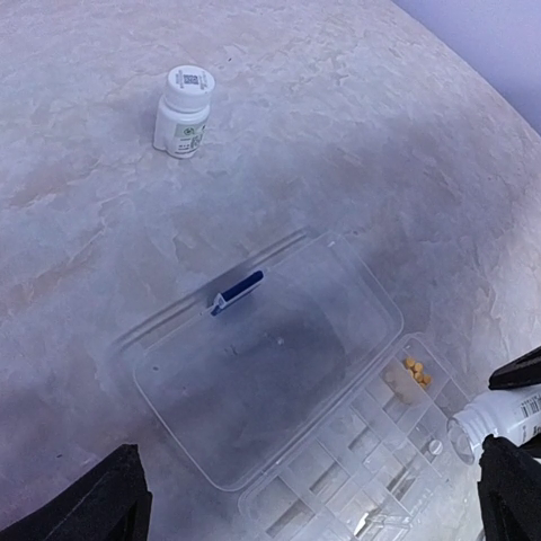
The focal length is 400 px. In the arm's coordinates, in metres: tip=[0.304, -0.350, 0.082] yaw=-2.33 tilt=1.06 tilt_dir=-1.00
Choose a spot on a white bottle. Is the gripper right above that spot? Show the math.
White bottle: pixel (510, 417)
Where the gripper would land: (244, 477)
Offset right in the image ≈ 0.101 m
Offset up in the image ≈ 0.017 m
Image right, in the arm's axes = (cos(yaw), sin(yaw)) = (cos(-2.33), sin(-2.33)) = (-0.688, -0.725)
Image up, in the arm's axes = (-sin(yaw), cos(yaw)) = (0.725, -0.688)
Move = offset right · image right + offset up · image up = 0.101 · (-0.688, -0.725) + 0.017 · (0.725, -0.688) = (-0.057, -0.085) m
Target = tip + move = (0.304, -0.350) + (-0.057, -0.085) = (0.247, -0.435) m
Length of the move = √((-0.057)² + (-0.085)²) = 0.102 m
Lined up (within 0.02 m)? 0.102 ≥ 0.02, so no
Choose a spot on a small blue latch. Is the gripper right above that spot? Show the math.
Small blue latch: pixel (237, 291)
Where the gripper would land: (244, 477)
Offset right in the image ≈ -0.010 m
Offset up in the image ≈ 0.083 m
Image right, in the arm's axes = (cos(yaw), sin(yaw)) = (cos(-2.33), sin(-2.33)) = (-0.688, -0.725)
Image up, in the arm's axes = (-sin(yaw), cos(yaw)) = (0.725, -0.688)
Move = offset right · image right + offset up · image up = -0.010 · (-0.688, -0.725) + 0.083 · (0.725, -0.688) = (0.067, -0.050) m
Target = tip + move = (0.304, -0.350) + (0.067, -0.050) = (0.371, -0.400) m
Length of the move = √(0.067² + (-0.050)²) = 0.084 m
Lined up (within 0.02 m)? 0.084 ≥ 0.02, so no
